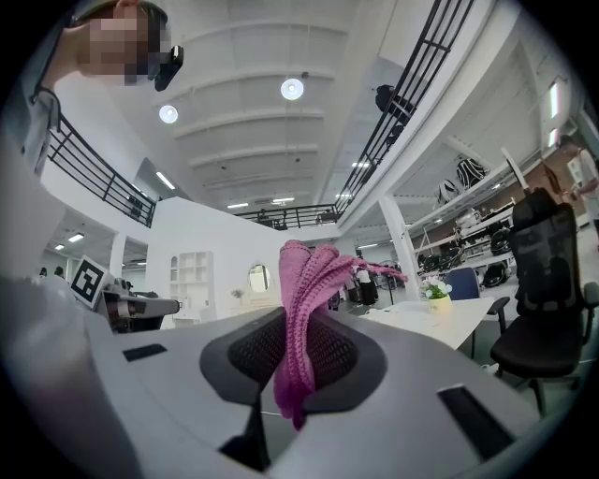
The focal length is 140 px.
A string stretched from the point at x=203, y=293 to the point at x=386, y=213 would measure 4.02 m.
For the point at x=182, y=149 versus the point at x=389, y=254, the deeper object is the point at x=389, y=254.
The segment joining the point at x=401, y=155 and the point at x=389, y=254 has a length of 5.31 m.
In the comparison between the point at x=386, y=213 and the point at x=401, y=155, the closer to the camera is the point at x=401, y=155.
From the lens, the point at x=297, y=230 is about 4.91 m away.
